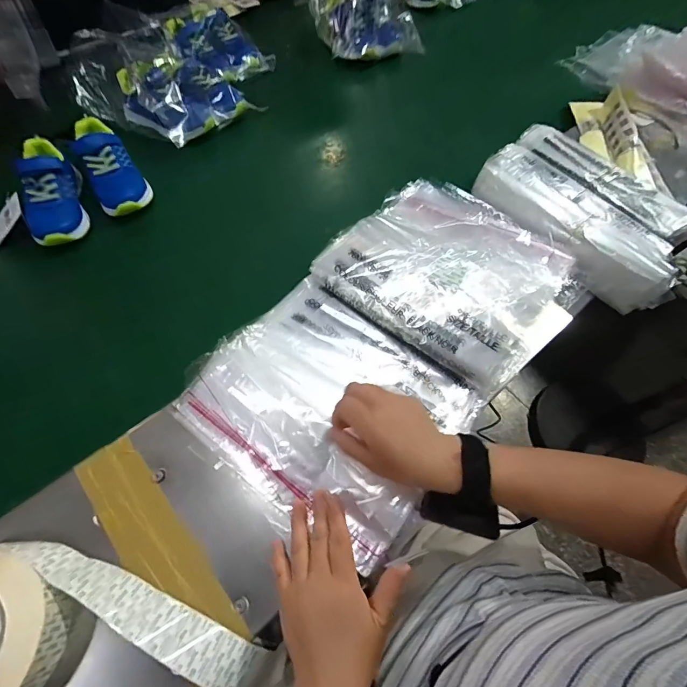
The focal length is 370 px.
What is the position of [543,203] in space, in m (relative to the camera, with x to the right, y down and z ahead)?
(0.281, -0.196, 0.522)

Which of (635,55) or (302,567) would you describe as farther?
(635,55)

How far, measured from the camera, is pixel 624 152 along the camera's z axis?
633 mm

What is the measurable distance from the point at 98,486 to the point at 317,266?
1.138 ft

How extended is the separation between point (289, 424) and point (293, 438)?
0.052 ft

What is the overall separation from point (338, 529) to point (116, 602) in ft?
0.66

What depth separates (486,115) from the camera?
78.7 centimetres

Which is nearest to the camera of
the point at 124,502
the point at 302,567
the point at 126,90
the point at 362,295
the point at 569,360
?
the point at 302,567

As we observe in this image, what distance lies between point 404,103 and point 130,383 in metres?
0.79

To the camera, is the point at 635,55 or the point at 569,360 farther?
the point at 569,360

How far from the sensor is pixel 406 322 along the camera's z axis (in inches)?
17.79

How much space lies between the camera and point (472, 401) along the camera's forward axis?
0.43 meters

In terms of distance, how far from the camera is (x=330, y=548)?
0.33 metres

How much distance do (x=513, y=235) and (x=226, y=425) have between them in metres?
0.43

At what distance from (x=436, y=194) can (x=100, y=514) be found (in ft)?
1.93

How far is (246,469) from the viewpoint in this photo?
0.39 metres

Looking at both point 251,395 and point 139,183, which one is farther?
point 139,183

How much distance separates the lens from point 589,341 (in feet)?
5.12

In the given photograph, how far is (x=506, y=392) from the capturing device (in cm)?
122.9

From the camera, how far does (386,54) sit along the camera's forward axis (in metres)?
0.78

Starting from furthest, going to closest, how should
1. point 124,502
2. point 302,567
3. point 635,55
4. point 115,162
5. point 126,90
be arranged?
point 635,55 > point 126,90 > point 115,162 > point 124,502 > point 302,567

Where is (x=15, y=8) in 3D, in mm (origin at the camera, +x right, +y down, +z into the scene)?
(-489, -499, 554)

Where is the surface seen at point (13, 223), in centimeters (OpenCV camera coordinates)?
(-47.6, -17.4, 53.6)
